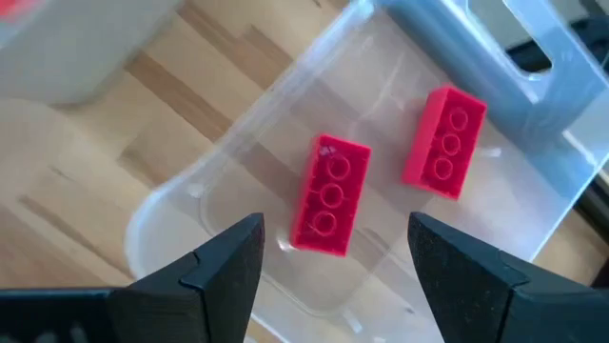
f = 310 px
How wide must the gripper open to fit around the red block at pixel (x=322, y=229)?
(A) 10 centimeters
(B) 6 centimeters
(C) 3 centimeters
(D) 18 centimeters

C

